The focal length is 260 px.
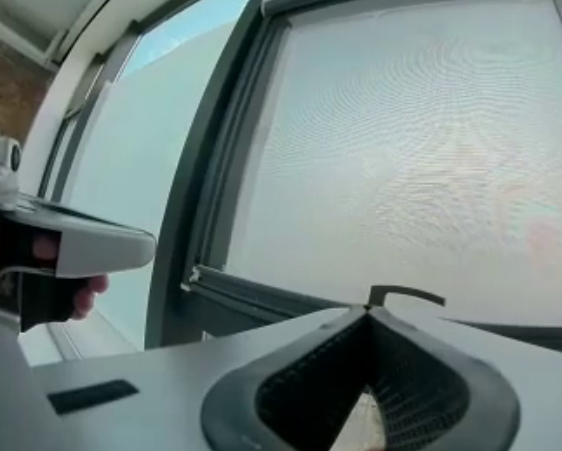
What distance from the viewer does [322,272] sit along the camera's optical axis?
0.507 m

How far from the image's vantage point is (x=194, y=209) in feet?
2.050

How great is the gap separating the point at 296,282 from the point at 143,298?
58.1cm

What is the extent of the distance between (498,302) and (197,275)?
583mm

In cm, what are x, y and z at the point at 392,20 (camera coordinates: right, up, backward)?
(25.4, 52.5, -49.9)

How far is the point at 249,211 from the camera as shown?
2.113 ft

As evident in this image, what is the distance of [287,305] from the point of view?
0.476 m

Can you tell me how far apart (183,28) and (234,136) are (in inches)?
44.03

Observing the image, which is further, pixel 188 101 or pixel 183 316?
pixel 188 101

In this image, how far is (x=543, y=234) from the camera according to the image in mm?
282

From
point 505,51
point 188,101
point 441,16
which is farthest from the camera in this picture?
point 188,101

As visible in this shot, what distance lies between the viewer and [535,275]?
0.286m

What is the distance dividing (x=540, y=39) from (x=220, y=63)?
2.651 feet

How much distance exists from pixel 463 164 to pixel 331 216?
0.893ft

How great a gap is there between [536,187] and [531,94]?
0.191 m

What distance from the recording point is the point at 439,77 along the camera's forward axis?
414 millimetres

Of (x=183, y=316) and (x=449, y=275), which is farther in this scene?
(x=183, y=316)

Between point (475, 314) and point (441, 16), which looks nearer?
point (475, 314)

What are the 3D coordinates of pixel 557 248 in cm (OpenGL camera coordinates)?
(42.0, -5.8, -26.7)

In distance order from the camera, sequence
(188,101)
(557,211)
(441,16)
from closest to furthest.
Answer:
1. (557,211)
2. (441,16)
3. (188,101)

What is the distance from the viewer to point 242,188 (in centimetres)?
66.6

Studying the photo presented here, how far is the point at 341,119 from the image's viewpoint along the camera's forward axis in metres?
0.536

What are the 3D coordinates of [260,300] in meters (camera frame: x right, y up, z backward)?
(-0.042, -0.140, -0.510)
